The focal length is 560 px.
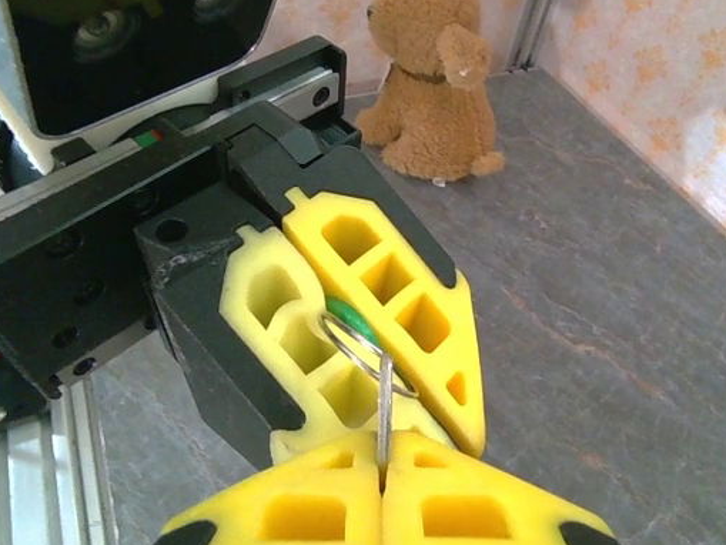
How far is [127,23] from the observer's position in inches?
3.14

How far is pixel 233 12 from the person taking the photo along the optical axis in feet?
0.305

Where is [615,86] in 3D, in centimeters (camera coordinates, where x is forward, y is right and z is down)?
(77.6, 36.4, -26.8)

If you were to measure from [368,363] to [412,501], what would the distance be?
39 mm

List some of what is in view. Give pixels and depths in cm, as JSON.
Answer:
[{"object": "green-headed key", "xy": [341, 317], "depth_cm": 11.1}, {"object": "silvery key", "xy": [382, 405], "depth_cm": 8.6}]

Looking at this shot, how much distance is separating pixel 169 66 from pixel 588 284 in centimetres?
56.6

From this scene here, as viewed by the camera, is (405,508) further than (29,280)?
No

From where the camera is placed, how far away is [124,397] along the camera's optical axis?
0.463 metres

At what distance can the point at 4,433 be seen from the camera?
17.23 inches

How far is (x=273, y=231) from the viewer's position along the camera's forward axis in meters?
0.111

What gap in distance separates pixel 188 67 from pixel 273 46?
2.306ft

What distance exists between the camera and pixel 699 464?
470mm

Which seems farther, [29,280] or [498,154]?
[498,154]

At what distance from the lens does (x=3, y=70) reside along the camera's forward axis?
0.255ft

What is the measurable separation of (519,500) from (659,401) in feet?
1.677

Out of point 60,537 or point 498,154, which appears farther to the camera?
point 498,154

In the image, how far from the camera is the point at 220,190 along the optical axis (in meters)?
0.116

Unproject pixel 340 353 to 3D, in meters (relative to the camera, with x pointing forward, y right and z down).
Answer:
(0.107, -0.004, 0.015)
